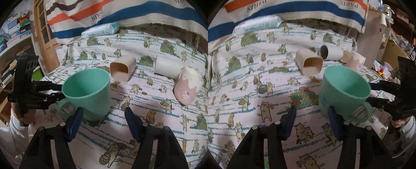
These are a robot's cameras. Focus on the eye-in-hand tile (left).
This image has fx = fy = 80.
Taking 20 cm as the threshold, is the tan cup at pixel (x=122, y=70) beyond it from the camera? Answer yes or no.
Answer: Yes
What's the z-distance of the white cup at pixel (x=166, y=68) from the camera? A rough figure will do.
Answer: 22 cm
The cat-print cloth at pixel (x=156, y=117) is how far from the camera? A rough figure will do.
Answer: 14 cm
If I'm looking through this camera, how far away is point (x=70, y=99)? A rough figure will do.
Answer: 12 cm
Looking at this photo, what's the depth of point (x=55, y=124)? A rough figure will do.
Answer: 17 cm
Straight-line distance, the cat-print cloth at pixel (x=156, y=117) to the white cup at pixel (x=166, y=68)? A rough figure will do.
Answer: 19 cm
